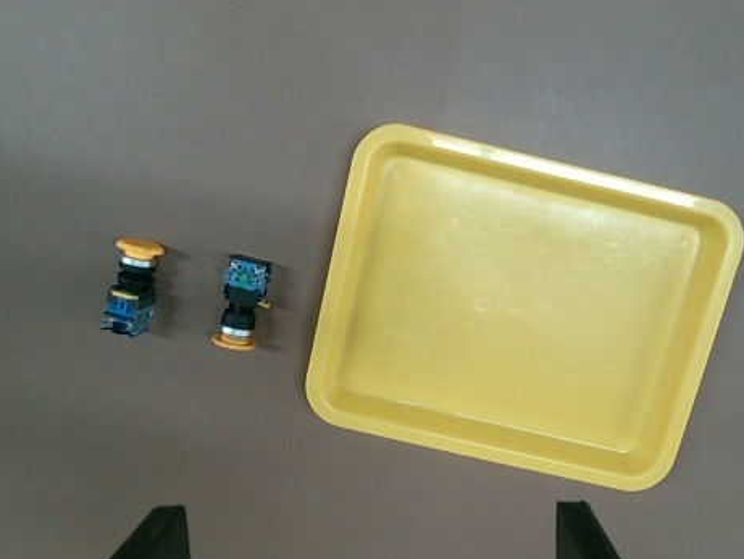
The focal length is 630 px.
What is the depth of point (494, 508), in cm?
58.7
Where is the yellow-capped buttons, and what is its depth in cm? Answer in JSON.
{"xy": [137, 290], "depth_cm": 53.4}
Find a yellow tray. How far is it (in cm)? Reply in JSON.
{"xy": [523, 299], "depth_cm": 55.5}
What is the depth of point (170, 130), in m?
0.540
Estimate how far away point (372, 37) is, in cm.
52.3
